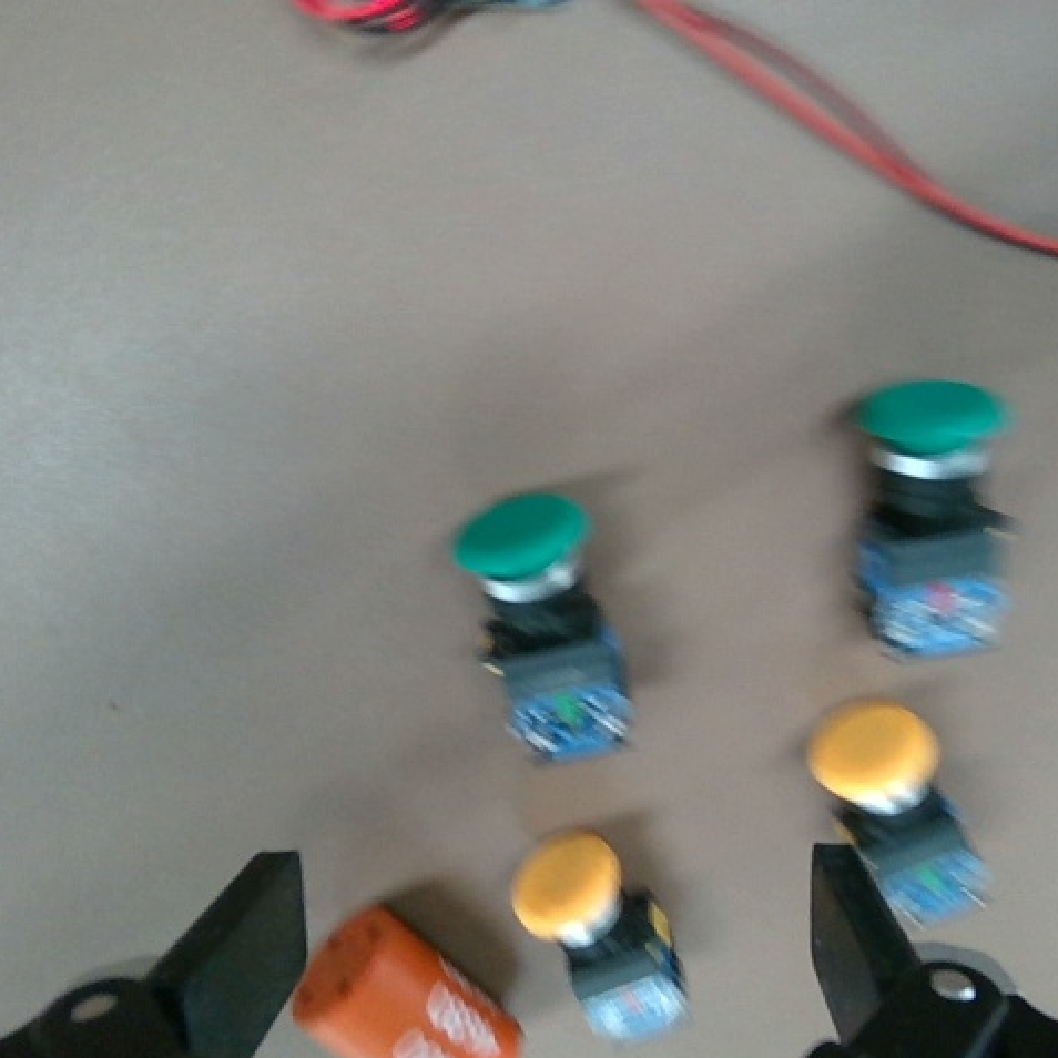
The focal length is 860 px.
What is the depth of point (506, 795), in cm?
30.6
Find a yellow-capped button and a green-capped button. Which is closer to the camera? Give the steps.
Yellow-capped button: pixel (568, 881), depth ≈ 29.5 cm
Green-capped button: pixel (517, 537), depth ≈ 24.1 cm
Comparison: 24.1 < 29.5
Closer to the camera: green-capped button
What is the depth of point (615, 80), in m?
0.217
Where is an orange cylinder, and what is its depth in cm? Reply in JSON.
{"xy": [380, 997], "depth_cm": 29.4}
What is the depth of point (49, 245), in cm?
22.4
